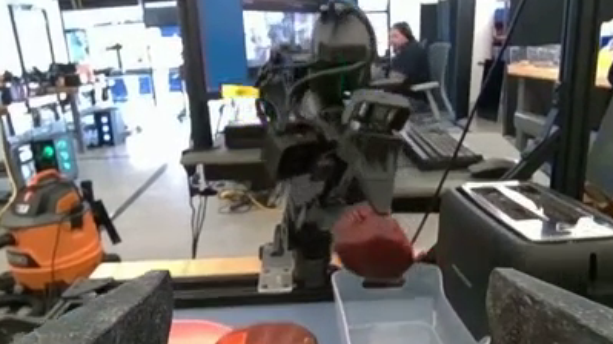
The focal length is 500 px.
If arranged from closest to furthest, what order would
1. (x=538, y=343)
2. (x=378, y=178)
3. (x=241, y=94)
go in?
(x=538, y=343), (x=378, y=178), (x=241, y=94)

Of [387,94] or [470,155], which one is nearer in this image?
[387,94]

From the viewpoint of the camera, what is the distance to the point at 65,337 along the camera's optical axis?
0.07m

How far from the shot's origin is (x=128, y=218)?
11.527 feet

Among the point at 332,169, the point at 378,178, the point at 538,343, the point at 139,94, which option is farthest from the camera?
the point at 139,94

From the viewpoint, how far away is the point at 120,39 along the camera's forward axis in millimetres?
5083

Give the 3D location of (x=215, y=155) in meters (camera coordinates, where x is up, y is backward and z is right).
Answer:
(0.034, -1.088, -0.199)

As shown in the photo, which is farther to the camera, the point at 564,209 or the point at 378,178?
the point at 564,209

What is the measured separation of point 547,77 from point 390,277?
2561 mm

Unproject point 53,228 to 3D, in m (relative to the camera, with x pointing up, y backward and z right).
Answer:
(-0.285, -2.469, -1.287)

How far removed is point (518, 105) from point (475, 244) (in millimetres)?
2955

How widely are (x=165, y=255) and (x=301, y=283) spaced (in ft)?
7.55

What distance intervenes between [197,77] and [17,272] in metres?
2.12

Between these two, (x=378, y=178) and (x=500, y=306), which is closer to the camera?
(x=500, y=306)

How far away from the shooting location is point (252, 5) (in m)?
1.06

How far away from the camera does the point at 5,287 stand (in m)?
2.61

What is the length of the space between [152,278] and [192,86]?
36.52 inches

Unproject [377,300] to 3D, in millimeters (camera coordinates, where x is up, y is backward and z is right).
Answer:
(-170, -647, 93)

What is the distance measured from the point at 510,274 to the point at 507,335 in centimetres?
1.3

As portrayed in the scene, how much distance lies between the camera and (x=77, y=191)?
2.70 m

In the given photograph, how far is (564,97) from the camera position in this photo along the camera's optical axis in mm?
669

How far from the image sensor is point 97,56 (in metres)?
5.07

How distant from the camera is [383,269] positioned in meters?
0.42
